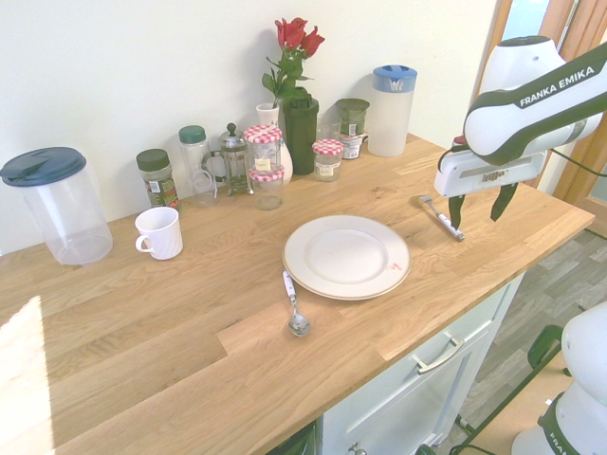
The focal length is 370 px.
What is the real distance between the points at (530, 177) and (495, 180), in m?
0.07
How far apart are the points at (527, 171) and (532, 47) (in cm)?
23.7
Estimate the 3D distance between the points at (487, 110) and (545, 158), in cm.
26.3
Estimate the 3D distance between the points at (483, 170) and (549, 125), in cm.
23.9
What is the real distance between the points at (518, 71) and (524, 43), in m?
0.04
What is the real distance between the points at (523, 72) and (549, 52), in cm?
3.7
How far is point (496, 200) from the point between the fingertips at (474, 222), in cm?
5.8
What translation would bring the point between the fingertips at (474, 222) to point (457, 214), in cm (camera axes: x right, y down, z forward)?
-5.1, -1.4, -3.9
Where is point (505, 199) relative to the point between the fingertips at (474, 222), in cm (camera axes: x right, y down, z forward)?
4.0, -4.3, -4.0
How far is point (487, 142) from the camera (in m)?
0.49
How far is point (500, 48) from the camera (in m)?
0.54
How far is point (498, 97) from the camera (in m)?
0.46
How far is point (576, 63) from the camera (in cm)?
37.8
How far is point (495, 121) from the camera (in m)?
0.47
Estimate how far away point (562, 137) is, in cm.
48.7
